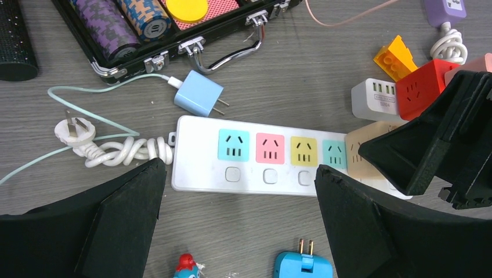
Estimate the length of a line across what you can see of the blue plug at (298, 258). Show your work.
True size ≈ 5.7 cm
Opposite edges: (276, 258), (324, 258)
Size in the image = 324 - 276 = 48 px
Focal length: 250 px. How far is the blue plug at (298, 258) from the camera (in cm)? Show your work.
Distance = focal length × true size / size in the image = 250 × 5.7 / 48 = 29.7 cm
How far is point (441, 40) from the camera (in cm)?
40.3
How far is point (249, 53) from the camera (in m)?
0.339
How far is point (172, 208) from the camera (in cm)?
26.8
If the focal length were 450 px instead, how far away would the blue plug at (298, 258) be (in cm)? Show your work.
Distance = focal length × true size / size in the image = 450 × 5.7 / 48 = 53.4 cm
